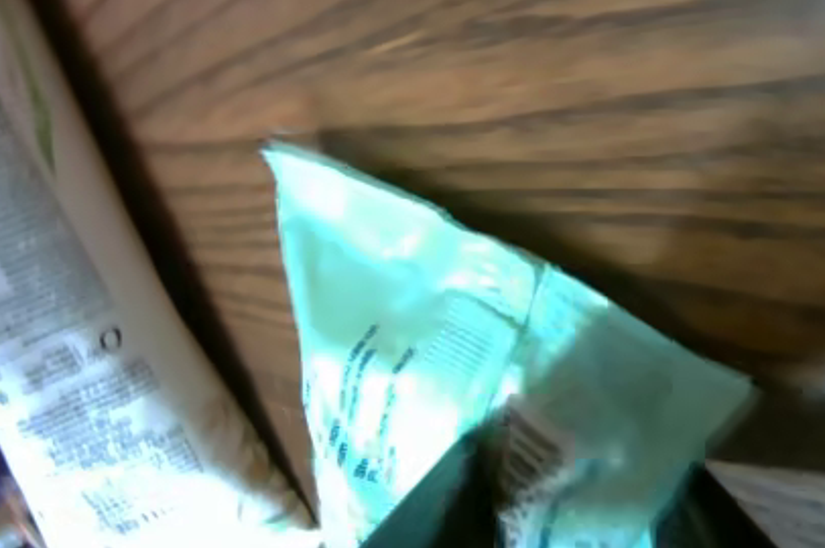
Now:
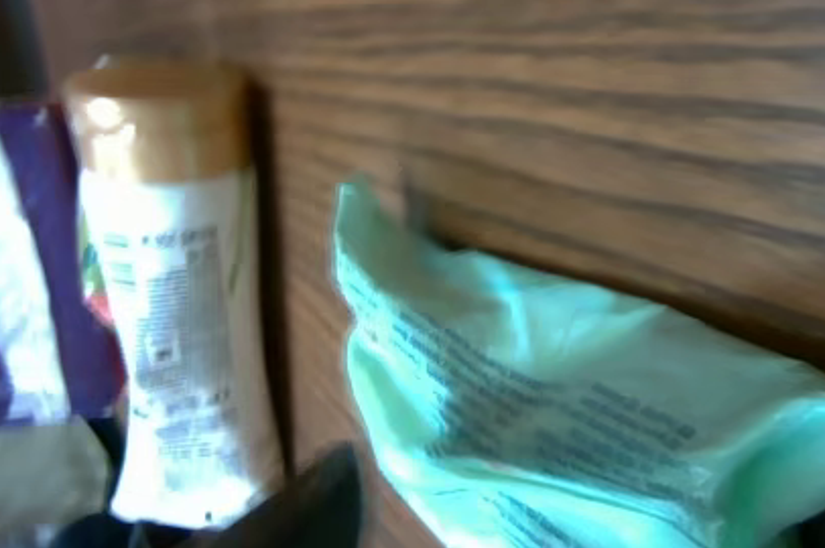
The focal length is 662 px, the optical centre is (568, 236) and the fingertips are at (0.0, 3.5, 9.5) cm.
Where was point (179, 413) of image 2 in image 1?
[53, 380]
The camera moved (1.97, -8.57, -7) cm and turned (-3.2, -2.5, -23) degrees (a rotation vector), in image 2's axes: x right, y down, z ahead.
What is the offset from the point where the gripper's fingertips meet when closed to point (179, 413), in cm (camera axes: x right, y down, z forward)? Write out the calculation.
Same point in image 1: (53, 380)
Lens distortion: small
With the camera's turn undone = (53, 380) rotated by (3.2, 2.5, 23) degrees = (91, 140)
Parallax in y = 140 − 413 = -273 px
Pixels from centre = 140 − 236 = -96 px
Depth = (focal length × move down − pixels from centre × move ahead) / parallax = (662 × (-8.57) − (-96) × (-7)) / (-273) = (-5673.34 − 672) / (-273) = -6345.34 / (-273) = 23.2 cm
Right of the camera ≈ -13.8 cm
Down from the camera ≈ 6.3 cm
Offset = (right, down, depth) − fingertips = (-13.8, 6.3, 23.2) − (0.0, 3.5, 9.5) = (-13.8, 2.8, 13.7) cm
Between the fingers? no
